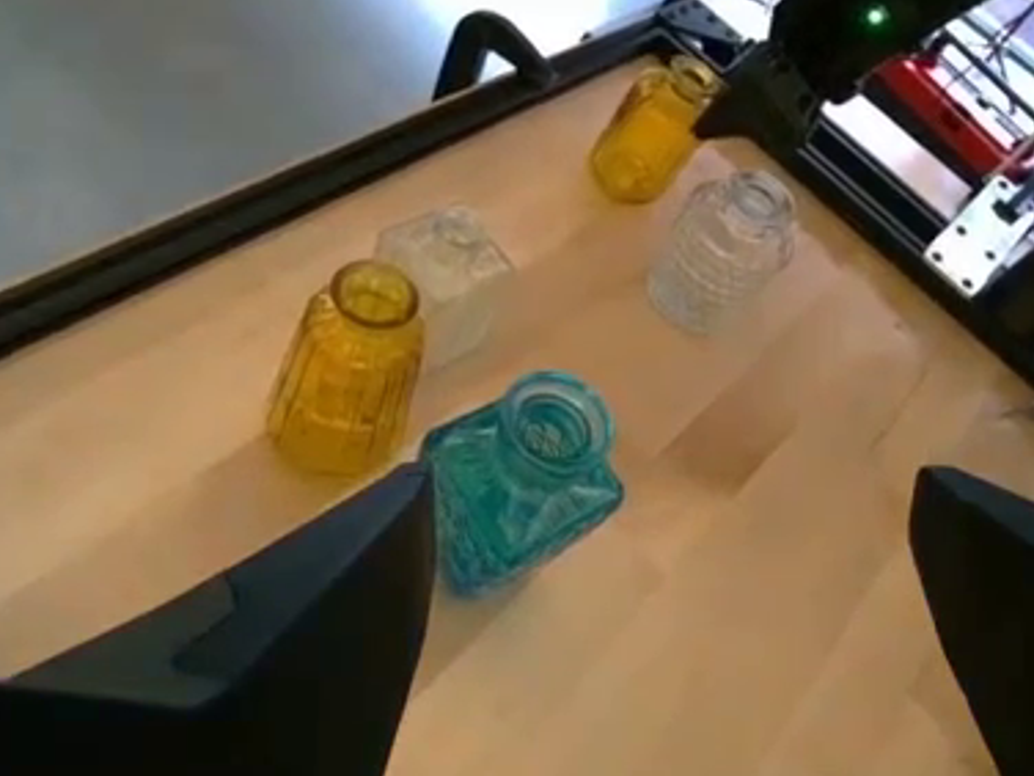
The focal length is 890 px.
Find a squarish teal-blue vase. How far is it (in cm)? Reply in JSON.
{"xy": [523, 480], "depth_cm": 35.5}
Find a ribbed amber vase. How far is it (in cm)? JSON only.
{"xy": [350, 364], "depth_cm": 37.9}
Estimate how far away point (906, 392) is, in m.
0.633
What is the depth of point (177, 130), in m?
1.684
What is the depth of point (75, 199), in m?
1.510
